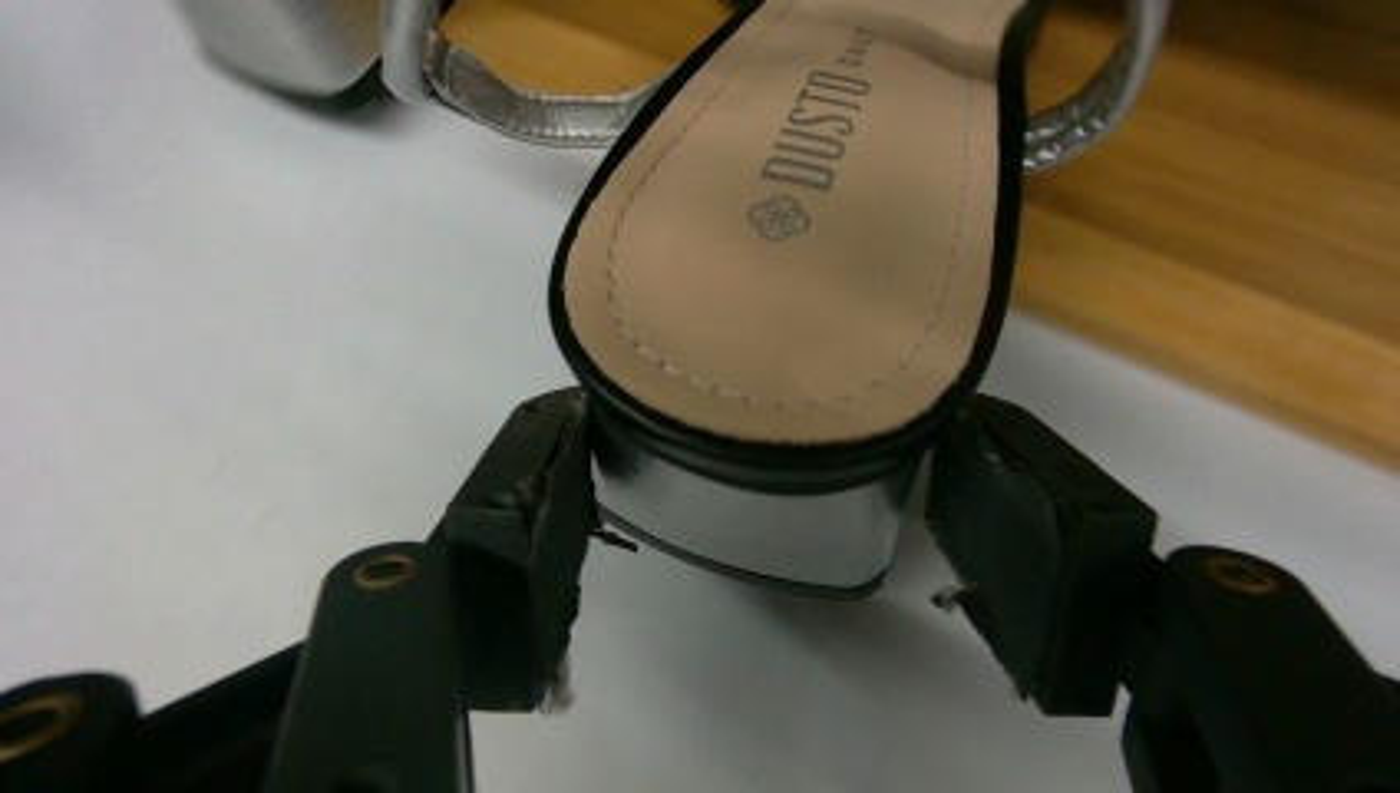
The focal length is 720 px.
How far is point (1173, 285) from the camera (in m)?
0.149
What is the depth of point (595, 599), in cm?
13.9
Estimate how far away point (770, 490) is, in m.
0.079
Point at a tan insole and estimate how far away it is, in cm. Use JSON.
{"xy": [780, 272], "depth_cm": 8.8}
